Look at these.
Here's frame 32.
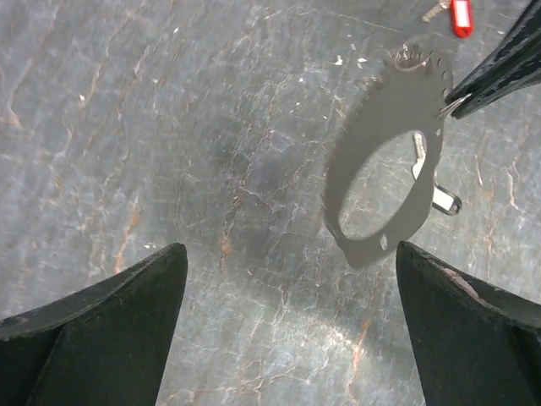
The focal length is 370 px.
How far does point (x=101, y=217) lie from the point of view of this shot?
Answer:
about 39.0 cm
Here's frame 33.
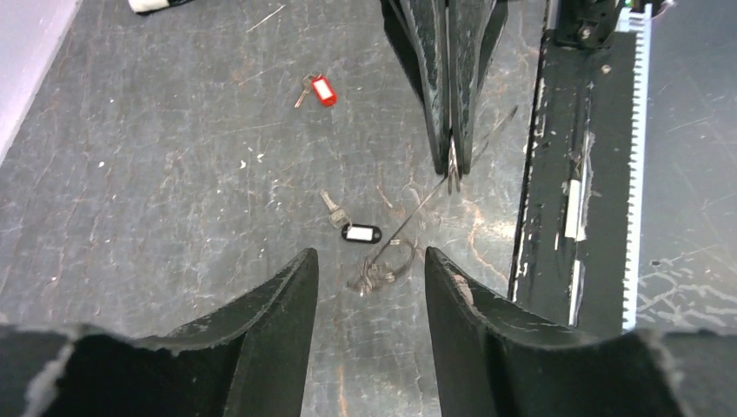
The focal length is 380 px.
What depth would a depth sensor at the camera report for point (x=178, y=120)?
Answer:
about 51.4 cm
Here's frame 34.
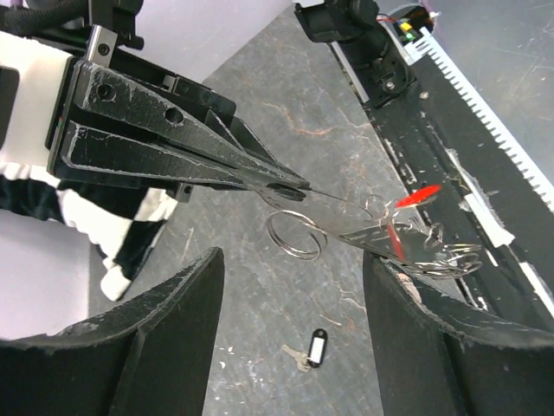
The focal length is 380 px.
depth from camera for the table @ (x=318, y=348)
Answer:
about 47.0 cm
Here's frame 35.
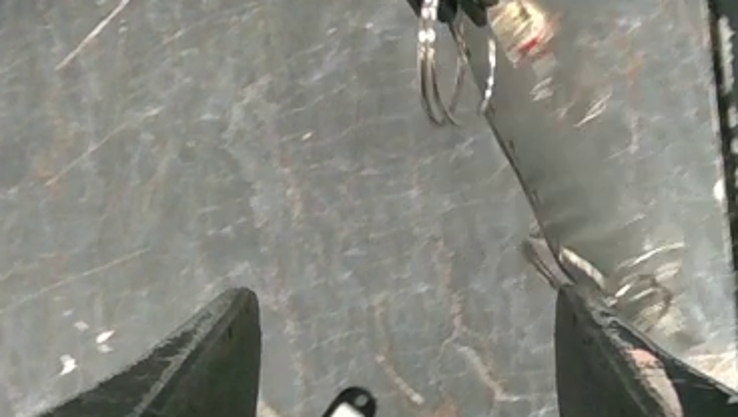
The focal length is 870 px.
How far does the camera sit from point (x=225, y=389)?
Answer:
about 12.4 cm
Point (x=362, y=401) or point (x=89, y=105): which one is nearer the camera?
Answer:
point (x=362, y=401)
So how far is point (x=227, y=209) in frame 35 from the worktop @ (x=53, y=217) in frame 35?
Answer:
about 11.6 cm
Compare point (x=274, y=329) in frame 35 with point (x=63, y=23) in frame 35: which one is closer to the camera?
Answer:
point (x=274, y=329) in frame 35
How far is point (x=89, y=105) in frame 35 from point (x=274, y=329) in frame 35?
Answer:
about 21.0 cm
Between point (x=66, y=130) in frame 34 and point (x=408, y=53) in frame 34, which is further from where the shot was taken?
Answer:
point (x=408, y=53) in frame 34
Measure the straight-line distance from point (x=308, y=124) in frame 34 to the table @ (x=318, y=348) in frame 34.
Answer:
about 34.7 cm
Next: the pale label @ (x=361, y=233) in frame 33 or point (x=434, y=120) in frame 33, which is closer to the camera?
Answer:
point (x=434, y=120) in frame 33
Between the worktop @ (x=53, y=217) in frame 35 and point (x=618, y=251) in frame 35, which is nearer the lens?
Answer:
point (x=618, y=251) in frame 35
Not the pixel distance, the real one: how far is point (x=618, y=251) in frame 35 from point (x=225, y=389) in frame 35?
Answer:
about 32.7 cm
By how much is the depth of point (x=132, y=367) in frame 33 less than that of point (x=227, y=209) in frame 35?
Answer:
45.7 cm
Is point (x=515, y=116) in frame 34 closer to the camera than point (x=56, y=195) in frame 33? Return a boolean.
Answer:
true
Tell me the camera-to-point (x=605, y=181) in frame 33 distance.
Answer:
about 43.6 cm
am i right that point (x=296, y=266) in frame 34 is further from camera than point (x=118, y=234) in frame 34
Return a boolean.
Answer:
false
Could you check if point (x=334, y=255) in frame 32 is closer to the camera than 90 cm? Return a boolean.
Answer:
true
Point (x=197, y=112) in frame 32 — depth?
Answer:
about 39.2 cm
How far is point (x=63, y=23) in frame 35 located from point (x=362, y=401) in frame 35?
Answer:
about 35.0 cm
